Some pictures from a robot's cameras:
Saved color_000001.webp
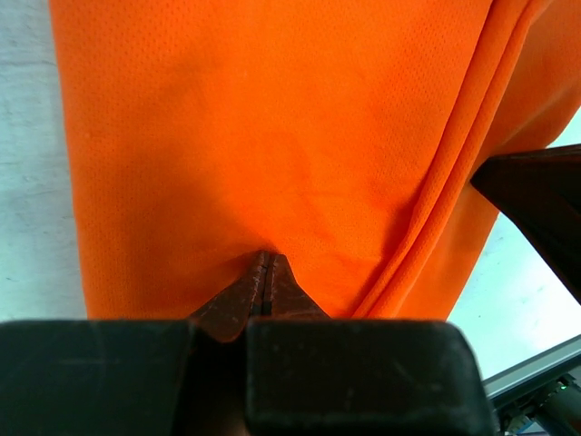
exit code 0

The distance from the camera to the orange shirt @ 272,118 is 121 mm.
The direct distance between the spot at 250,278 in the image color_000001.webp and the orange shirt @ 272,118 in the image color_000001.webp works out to 54 mm.
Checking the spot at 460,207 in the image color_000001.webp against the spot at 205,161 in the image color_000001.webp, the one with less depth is the spot at 205,161 in the image color_000001.webp.
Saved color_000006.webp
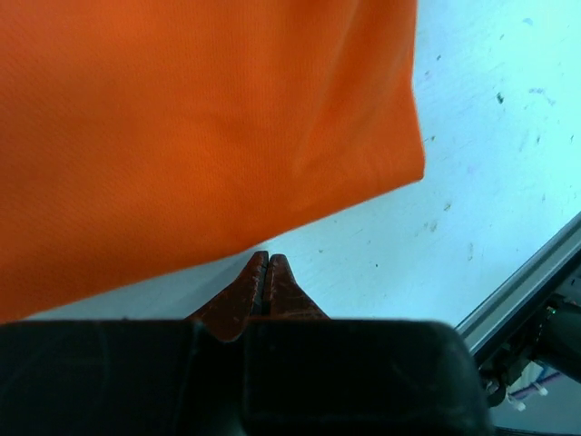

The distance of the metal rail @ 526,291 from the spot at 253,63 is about 312 mm.
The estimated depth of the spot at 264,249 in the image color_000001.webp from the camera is 145 mm.
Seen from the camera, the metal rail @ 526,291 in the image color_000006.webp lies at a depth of 311 mm.
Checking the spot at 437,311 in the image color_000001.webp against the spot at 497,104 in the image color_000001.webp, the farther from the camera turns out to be the spot at 437,311 in the image color_000001.webp.
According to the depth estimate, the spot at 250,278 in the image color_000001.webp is 113 mm from the camera.
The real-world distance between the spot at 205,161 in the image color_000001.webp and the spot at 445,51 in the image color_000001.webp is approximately 93 mm.
